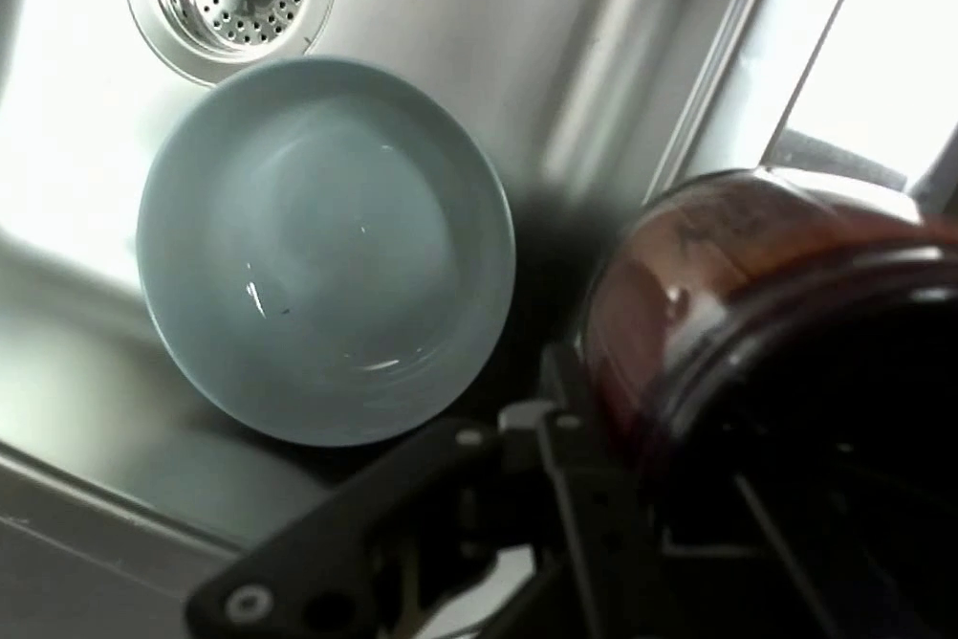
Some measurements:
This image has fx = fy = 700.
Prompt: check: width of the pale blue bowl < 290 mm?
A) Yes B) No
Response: A) Yes

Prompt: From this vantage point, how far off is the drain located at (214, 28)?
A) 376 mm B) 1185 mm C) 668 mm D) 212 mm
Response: A) 376 mm

